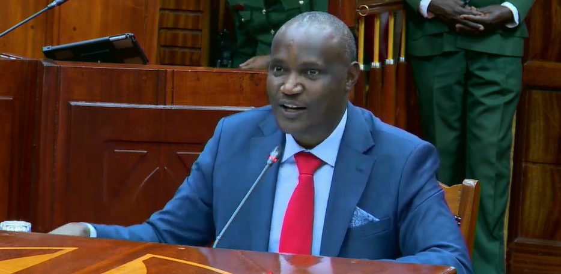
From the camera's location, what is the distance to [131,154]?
808 centimetres

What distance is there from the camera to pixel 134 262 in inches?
151

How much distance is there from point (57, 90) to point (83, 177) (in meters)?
0.38

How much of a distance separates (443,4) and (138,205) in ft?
5.63

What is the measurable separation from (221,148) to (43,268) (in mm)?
1380

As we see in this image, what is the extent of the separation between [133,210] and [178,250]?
403cm

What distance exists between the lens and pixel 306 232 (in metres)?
4.63

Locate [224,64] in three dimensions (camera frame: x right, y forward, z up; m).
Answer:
(-0.32, 10.95, 0.41)

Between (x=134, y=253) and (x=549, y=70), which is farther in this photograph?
(x=549, y=70)

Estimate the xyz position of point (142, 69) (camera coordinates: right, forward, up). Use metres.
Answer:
(-0.57, 8.09, 0.28)

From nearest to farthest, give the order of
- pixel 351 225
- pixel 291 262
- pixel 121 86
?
pixel 291 262
pixel 351 225
pixel 121 86

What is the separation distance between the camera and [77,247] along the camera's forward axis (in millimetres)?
4090

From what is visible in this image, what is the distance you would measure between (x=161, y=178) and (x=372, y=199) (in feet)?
11.4

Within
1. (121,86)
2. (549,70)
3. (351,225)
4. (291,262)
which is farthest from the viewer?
(549,70)

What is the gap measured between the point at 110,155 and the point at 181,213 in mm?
3117

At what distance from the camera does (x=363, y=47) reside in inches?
356

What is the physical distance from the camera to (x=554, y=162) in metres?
10.2

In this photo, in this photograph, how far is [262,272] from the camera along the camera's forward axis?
370cm

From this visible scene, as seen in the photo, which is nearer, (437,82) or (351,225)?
(351,225)

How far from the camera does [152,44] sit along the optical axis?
1101 cm

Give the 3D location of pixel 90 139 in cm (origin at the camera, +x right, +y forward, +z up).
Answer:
(-79, 804, -1)

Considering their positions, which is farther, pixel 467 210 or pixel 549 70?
pixel 549 70

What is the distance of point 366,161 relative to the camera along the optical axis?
15.7 ft
